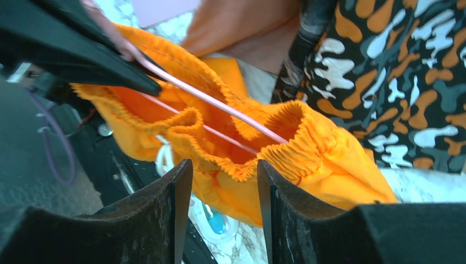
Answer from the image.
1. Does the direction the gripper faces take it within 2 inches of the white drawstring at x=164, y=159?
no
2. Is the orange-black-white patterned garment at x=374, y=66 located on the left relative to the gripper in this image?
no
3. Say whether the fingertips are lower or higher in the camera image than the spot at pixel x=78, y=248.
higher
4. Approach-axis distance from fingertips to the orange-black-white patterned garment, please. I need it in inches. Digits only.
5.7
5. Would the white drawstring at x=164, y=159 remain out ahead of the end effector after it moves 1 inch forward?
yes
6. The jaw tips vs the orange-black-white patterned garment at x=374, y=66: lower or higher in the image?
lower
